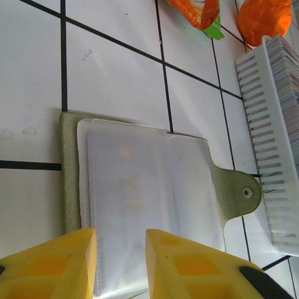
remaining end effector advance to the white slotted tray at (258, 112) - 22.0 cm
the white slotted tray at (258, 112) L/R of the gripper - right
